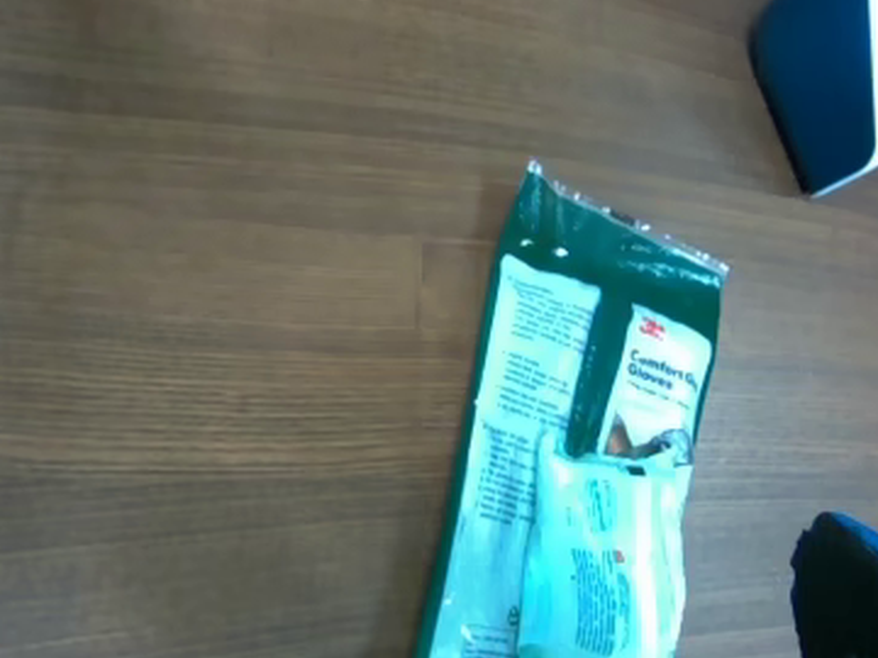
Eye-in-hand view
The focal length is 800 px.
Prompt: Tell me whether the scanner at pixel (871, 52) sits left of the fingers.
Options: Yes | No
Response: No

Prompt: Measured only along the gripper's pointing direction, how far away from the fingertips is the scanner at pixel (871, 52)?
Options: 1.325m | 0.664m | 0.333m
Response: 0.333m

